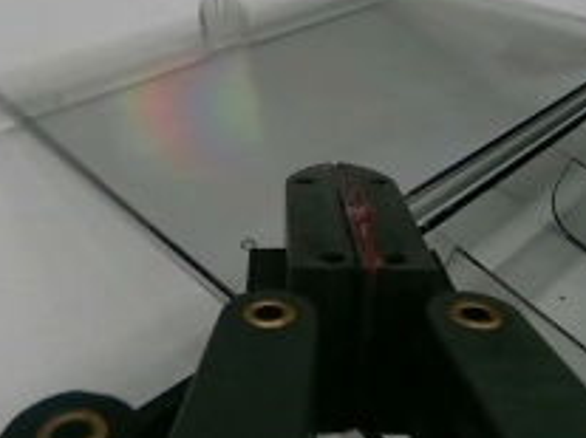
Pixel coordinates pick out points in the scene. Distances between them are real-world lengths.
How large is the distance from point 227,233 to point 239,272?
0.048 ft

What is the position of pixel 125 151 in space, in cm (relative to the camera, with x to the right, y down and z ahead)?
(-5.3, -2.1, 19.1)

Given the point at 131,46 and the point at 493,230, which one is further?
the point at 131,46

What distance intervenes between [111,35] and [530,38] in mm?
188

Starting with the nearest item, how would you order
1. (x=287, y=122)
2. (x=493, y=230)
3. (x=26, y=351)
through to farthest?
(x=26, y=351)
(x=493, y=230)
(x=287, y=122)

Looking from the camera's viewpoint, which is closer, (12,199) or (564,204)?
(12,199)

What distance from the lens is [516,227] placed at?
195 millimetres

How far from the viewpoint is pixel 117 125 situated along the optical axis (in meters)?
0.198

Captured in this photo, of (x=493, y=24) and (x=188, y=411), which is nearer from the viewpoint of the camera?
(x=188, y=411)

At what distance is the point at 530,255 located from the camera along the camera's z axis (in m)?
0.187

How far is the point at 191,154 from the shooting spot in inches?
7.68

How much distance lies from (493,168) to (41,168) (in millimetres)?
127

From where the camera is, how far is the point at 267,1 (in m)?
0.269

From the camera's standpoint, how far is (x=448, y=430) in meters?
0.071

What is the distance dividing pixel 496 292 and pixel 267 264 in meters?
0.104

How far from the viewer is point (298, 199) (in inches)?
3.79

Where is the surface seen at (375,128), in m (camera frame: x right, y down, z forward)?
(0.029, -0.032, 0.219)

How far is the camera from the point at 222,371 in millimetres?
62

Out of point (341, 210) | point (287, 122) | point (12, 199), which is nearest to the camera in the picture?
point (341, 210)

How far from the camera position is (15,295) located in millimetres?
151

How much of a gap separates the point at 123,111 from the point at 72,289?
7.3 cm

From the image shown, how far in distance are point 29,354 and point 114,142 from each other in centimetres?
7.6

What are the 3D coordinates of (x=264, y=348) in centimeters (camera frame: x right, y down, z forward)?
(-0.3, 1.4, 6.6)
